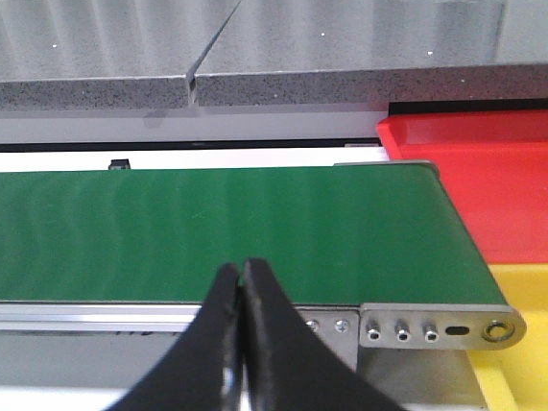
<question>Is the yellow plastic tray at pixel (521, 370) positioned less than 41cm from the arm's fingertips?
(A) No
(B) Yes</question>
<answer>(B) Yes</answer>
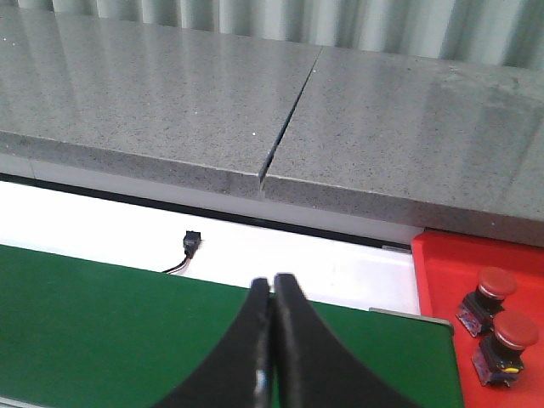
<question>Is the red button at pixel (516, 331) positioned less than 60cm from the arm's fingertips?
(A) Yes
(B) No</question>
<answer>(A) Yes</answer>
